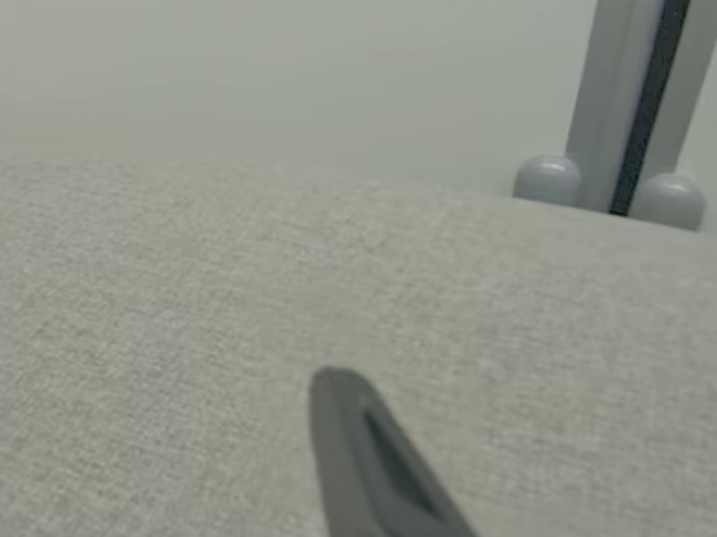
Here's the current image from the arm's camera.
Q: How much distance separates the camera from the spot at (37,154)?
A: It's roughly 361 millimetres from the lens.
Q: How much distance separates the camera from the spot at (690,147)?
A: It's roughly 594 millimetres from the lens.
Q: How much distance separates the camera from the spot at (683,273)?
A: It's roughly 301 millimetres from the lens.
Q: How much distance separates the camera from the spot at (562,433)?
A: It's roughly 224 millimetres from the lens.
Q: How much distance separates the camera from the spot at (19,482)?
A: It's roughly 192 millimetres from the lens.
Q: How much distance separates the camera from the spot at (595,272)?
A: It's roughly 297 millimetres from the lens.
